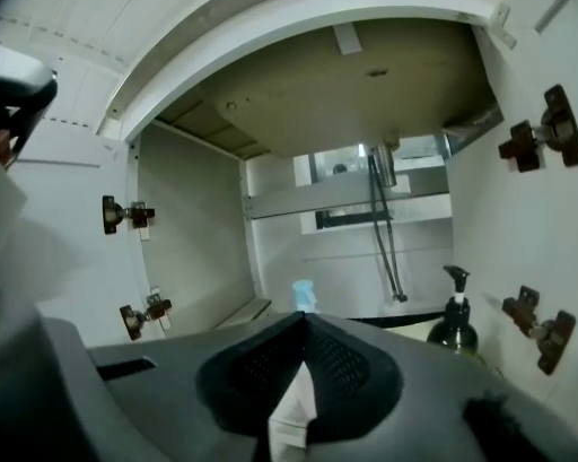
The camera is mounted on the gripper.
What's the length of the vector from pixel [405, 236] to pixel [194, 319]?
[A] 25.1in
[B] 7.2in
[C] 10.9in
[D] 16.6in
[A]
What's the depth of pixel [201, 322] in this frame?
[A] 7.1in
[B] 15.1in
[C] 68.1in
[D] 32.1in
[B]
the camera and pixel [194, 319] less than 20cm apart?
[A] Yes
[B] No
[B]
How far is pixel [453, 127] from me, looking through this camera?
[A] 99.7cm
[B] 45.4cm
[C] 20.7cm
[C]
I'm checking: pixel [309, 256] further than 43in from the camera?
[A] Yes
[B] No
[B]
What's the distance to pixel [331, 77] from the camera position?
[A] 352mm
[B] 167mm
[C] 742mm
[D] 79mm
[B]
